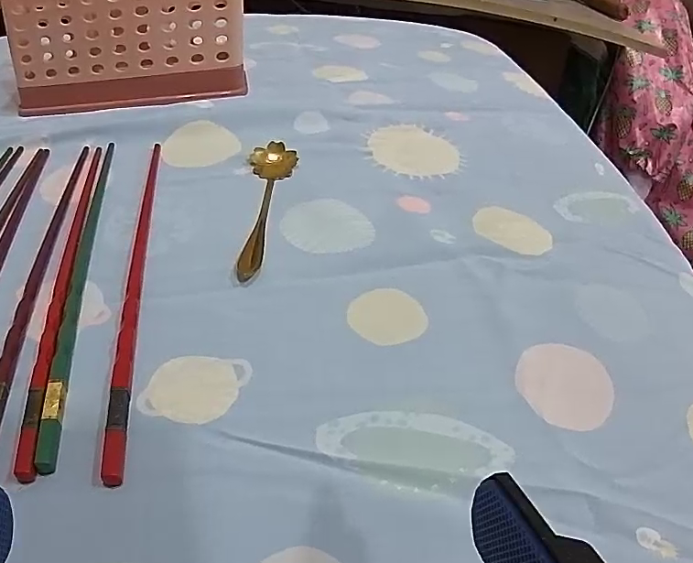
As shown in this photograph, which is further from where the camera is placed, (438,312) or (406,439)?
(438,312)

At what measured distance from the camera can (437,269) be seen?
28.0 cm

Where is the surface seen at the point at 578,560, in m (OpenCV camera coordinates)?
(0.041, 0.045, 0.082)

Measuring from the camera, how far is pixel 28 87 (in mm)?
376

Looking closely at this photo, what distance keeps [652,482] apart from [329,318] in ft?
0.515

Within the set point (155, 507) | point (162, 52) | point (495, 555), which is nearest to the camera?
point (495, 555)

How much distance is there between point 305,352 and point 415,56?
410mm

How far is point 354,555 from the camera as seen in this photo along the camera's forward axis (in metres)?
0.167

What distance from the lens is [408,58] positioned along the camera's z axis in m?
0.533

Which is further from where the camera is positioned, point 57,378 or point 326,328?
point 326,328

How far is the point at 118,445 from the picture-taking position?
182mm

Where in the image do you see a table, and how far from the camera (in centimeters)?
[425, 353], 23.6 centimeters

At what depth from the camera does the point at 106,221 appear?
0.937 feet

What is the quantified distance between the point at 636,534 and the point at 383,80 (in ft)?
1.317

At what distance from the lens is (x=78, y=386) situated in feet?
0.665

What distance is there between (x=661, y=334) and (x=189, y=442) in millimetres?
236

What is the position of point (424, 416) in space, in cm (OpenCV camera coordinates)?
(3.1, 5.1, 21.2)

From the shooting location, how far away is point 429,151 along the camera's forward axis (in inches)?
14.72
